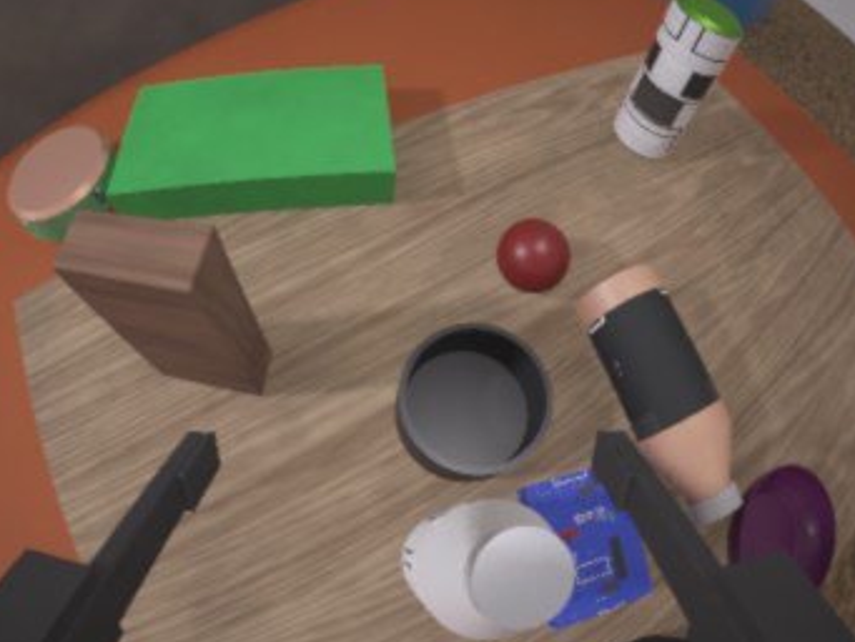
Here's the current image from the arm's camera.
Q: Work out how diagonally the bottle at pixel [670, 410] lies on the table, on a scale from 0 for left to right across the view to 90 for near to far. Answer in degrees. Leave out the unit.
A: 69
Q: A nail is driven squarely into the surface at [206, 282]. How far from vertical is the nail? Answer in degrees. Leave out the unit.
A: 89
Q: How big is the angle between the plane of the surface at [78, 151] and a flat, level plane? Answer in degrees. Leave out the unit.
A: 0
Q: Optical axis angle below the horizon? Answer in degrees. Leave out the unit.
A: 65
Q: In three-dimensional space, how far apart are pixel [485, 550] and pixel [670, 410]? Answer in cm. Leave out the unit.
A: 14.9
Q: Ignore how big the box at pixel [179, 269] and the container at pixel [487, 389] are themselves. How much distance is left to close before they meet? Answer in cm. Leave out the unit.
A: 7.1
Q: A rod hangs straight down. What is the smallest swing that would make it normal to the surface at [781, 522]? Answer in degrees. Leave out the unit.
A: 2
